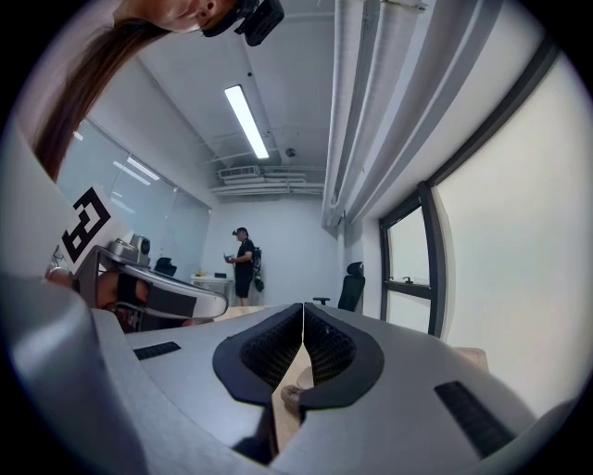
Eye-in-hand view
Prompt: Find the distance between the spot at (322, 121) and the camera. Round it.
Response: Roughly 1.77 m from the viewpoint.

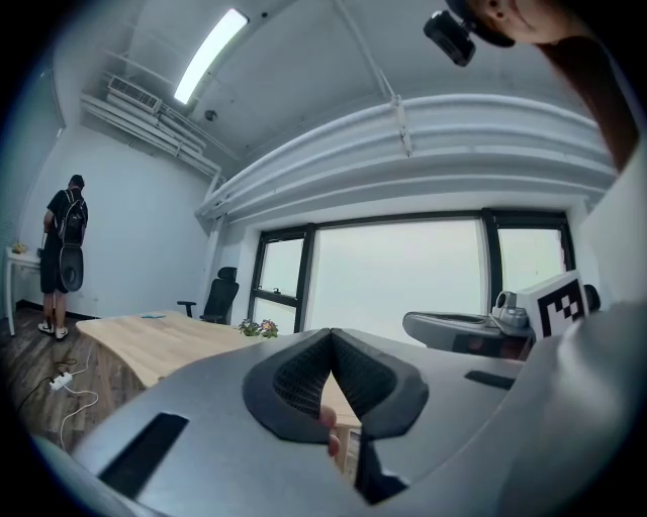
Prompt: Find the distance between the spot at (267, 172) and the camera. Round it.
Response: Roughly 1.25 m from the viewpoint.

